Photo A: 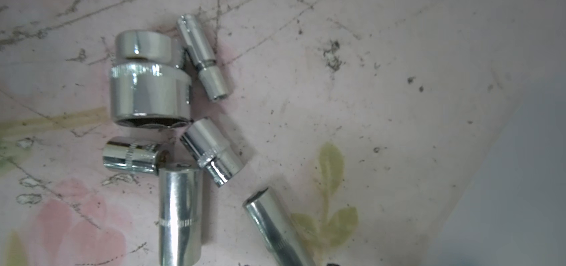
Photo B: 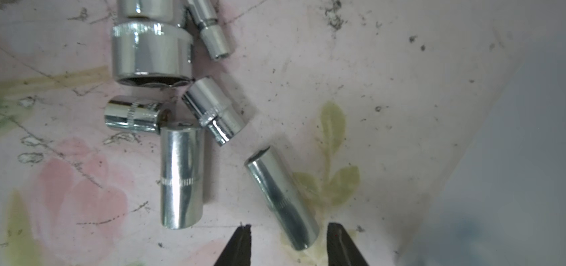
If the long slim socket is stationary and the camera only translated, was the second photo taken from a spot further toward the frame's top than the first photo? no
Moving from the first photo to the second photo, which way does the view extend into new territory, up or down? down
